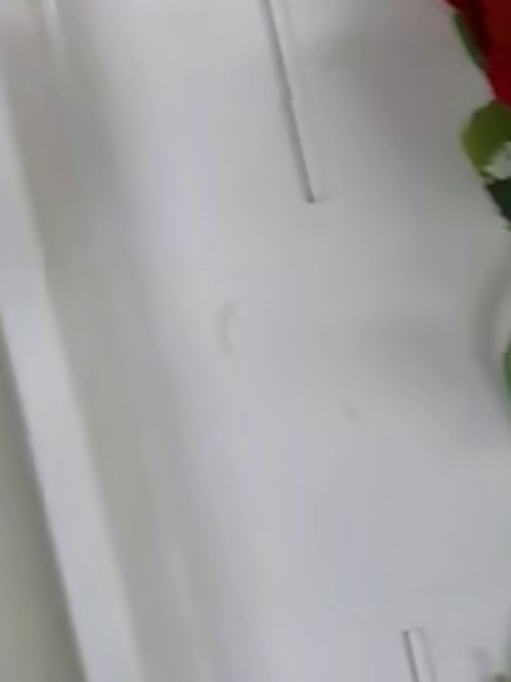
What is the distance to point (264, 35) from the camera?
0.23 metres

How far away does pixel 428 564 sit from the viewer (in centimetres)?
24.4

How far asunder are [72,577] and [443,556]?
0.09m

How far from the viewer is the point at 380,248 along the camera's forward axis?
23.7cm

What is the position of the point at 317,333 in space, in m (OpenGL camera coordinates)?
(0.015, 0.002, -0.241)

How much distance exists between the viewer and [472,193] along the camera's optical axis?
23.3 centimetres

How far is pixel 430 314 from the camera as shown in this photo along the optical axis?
0.24 m

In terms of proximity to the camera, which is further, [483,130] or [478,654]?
[478,654]

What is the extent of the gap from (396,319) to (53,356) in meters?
0.08

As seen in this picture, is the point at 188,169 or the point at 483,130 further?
the point at 188,169

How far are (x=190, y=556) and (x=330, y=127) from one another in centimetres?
10.6

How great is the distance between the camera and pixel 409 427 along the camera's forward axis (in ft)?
0.79

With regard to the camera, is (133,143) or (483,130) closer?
(483,130)

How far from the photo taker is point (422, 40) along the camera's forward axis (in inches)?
9.07

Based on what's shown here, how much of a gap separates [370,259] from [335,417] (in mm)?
38

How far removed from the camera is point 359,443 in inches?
9.56

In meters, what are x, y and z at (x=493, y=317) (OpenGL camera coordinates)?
(0.055, 0.006, -0.236)

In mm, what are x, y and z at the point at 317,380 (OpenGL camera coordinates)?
(15, -9, -242)

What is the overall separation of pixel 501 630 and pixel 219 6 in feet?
0.52

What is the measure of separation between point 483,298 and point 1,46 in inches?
4.71

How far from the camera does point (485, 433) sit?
239 millimetres
